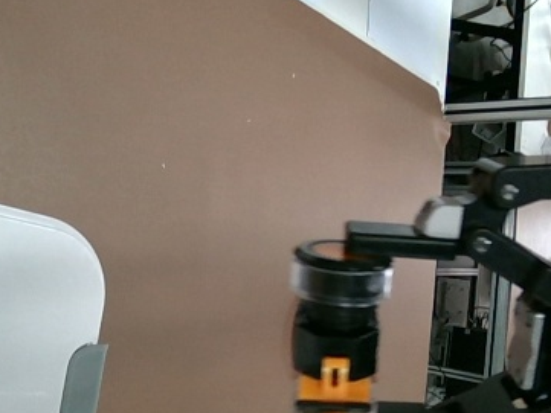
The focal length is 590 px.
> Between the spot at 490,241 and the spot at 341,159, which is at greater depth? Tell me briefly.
The farther one is the spot at 341,159.
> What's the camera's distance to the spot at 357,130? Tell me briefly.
Close to 103.5 centimetres.
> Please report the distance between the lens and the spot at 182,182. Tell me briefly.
71.7 centimetres from the camera.
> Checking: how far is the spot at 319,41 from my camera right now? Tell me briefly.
Maybe 93.9 centimetres.
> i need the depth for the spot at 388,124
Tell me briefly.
The camera is 112.8 centimetres from the spot at 388,124.
